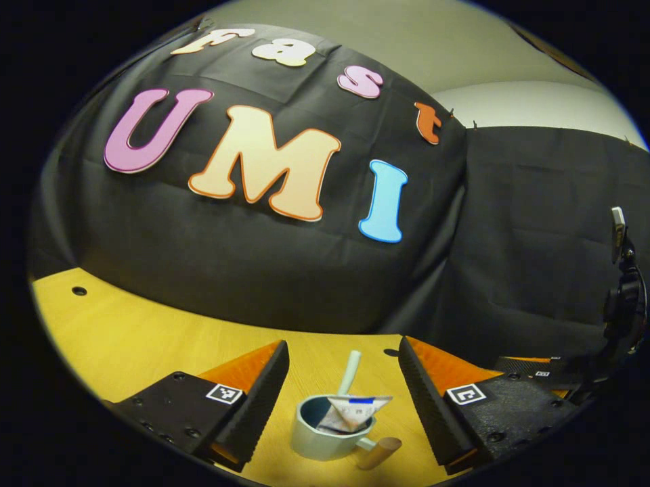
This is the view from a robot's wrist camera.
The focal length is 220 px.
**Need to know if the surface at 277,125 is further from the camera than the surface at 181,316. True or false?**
True

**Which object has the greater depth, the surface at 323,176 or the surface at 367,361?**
surface at 323,176

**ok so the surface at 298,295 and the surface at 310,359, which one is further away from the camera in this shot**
surface at 298,295

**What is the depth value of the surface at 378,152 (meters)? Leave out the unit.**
0.626

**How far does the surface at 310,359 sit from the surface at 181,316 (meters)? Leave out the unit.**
0.340

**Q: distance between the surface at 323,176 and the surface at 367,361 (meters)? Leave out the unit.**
0.552

